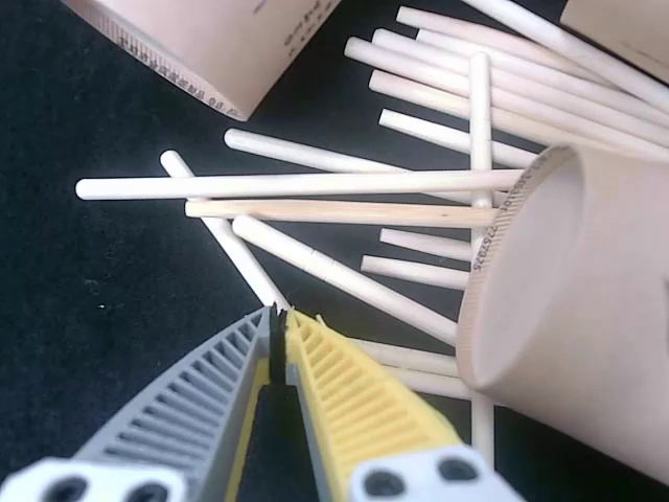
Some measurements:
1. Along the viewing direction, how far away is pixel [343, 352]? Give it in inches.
4.2 in
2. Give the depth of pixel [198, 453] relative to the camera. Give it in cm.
8.1 cm
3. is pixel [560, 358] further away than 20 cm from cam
no
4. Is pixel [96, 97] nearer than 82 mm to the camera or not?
no
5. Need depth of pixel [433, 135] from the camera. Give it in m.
0.141 m
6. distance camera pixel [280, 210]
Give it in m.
0.135 m
